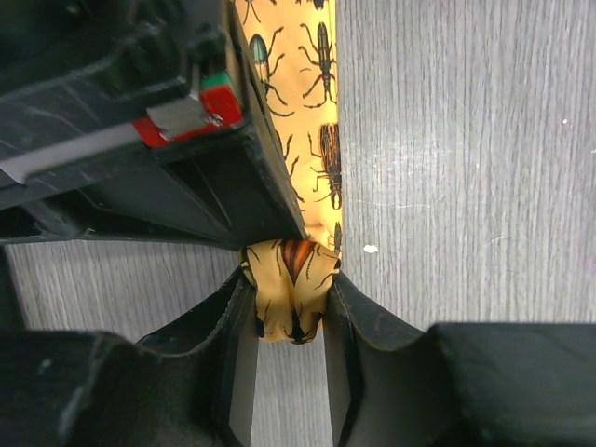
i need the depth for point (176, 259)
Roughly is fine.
16 cm

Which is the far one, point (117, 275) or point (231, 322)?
point (117, 275)

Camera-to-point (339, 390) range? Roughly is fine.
8 cm

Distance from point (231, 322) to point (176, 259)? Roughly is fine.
9 cm

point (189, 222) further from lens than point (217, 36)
yes

